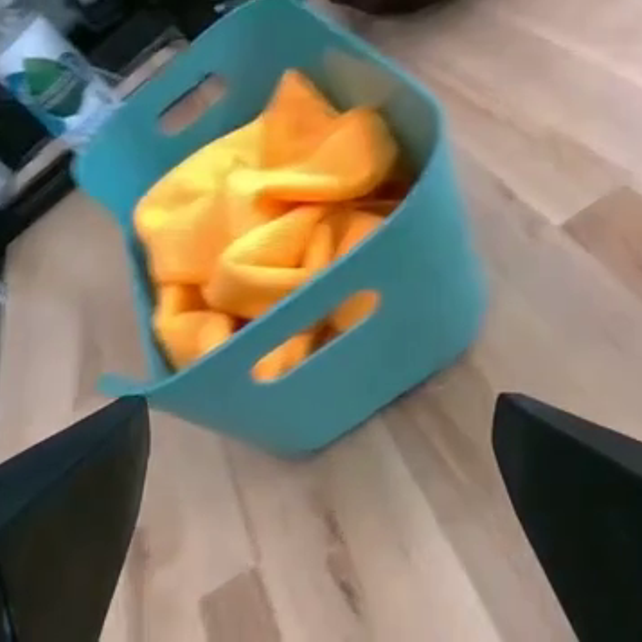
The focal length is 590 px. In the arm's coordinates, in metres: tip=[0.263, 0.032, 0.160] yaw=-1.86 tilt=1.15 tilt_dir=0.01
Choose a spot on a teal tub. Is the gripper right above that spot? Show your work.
Teal tub: pixel (409, 265)
Going straight down, the gripper lands at: (550, 615)
Offset right in the picture: about 0.001 m
Offset up in the picture: about 0.107 m
Picture right, in the arm's axes = (cos(yaw), sin(yaw)) = (cos(-1.86), sin(-1.86)) = (-0.285, -0.958)
Picture up, in the arm's axes = (-sin(yaw), cos(yaw)) = (0.958, -0.285)
Move = offset right * picture right + offset up * picture up = 0.001 * (-0.285, -0.958) + 0.107 * (0.958, -0.285) = (0.102, -0.031) m
Goal = tip + move = (0.263, 0.032) + (0.102, -0.031) = (0.365, 0.001) m
Distance to move = sqrt(0.102^2 + (-0.031)^2) = 0.107 m
Lined up (within 0.02 m)? 0.107 >= 0.02, so no
